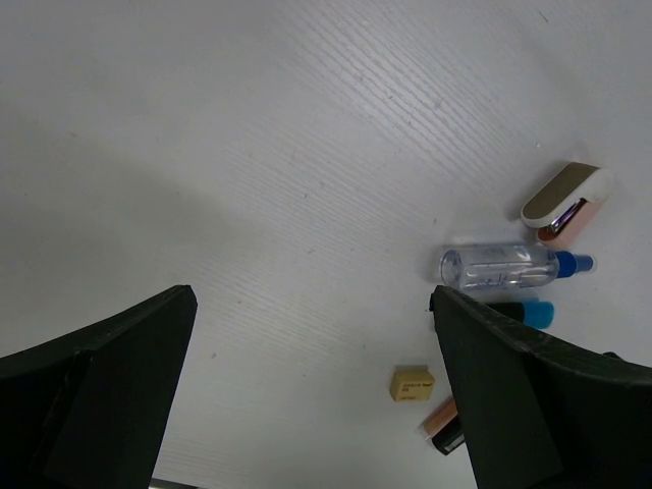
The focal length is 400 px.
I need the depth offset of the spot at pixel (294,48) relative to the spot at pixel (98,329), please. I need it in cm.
12.2 cm
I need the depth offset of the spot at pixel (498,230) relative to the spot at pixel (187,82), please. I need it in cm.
9.3 cm
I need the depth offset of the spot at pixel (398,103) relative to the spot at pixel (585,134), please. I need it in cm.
-4.7 cm
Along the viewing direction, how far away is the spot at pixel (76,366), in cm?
8.1 cm
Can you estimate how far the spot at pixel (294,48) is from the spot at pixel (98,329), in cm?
18.4 cm
